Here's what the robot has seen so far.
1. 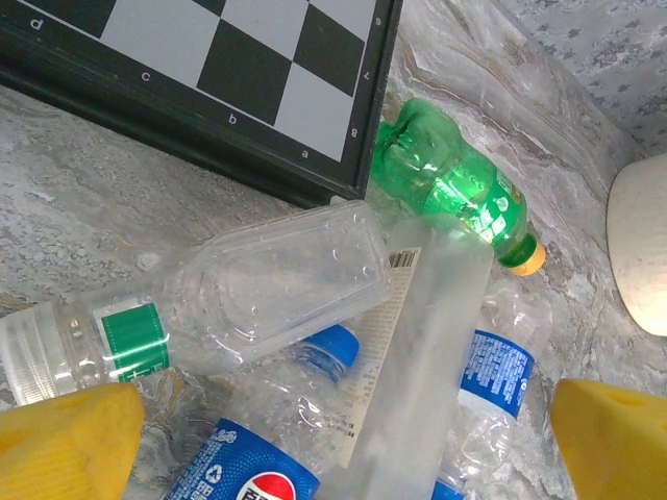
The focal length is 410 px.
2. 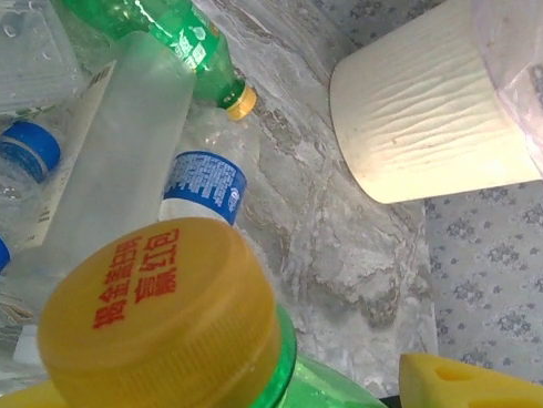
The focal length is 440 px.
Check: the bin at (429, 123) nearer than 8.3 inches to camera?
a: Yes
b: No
b: No
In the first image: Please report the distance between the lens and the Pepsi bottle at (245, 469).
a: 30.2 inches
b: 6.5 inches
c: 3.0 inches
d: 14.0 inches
b: 6.5 inches
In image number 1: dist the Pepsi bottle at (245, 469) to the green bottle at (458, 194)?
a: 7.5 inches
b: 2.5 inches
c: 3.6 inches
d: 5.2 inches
a: 7.5 inches
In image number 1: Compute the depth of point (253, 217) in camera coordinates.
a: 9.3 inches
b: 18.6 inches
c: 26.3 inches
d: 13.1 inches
a: 9.3 inches
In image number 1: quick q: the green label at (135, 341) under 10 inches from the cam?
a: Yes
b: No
a: Yes
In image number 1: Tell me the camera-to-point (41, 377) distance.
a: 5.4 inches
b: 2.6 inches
a: 5.4 inches
